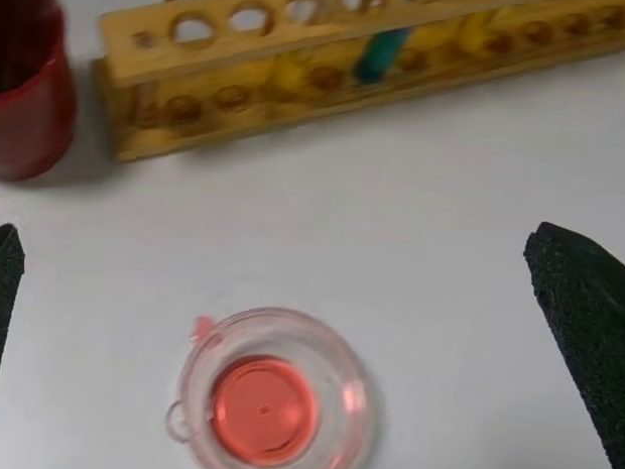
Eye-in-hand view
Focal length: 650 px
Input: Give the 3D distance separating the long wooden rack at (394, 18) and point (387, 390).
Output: 191 millimeters
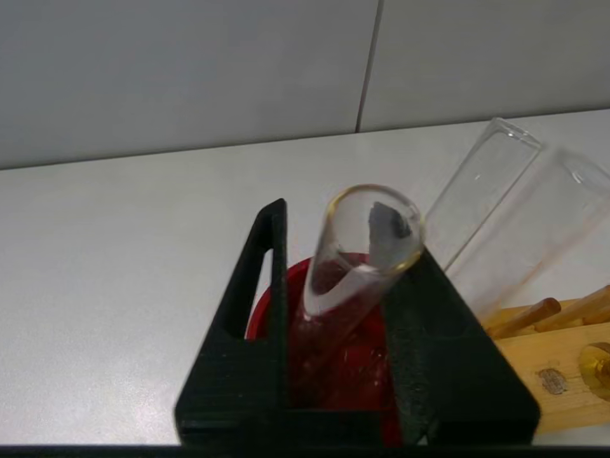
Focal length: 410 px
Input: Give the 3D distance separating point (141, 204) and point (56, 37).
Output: 115 millimeters
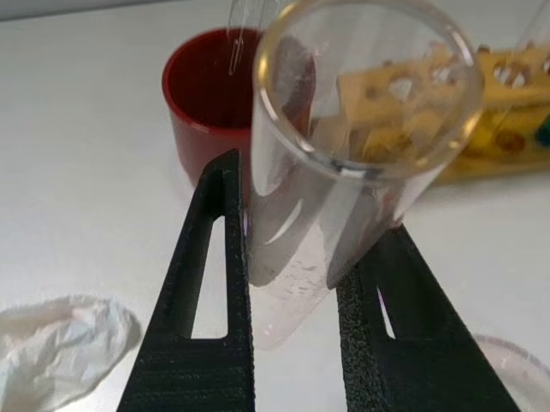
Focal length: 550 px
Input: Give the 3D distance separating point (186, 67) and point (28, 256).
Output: 158 millimeters
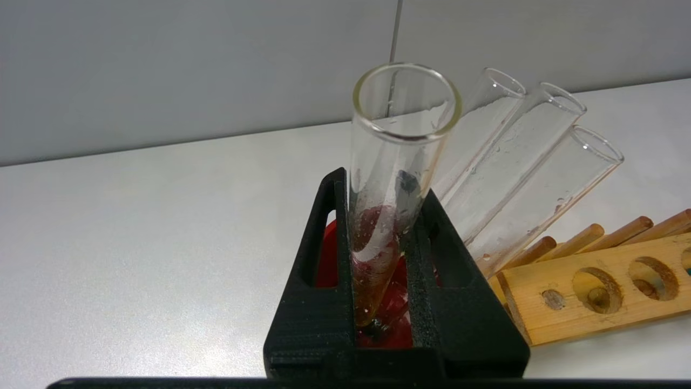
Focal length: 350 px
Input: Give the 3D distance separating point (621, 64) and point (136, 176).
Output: 465 millimeters
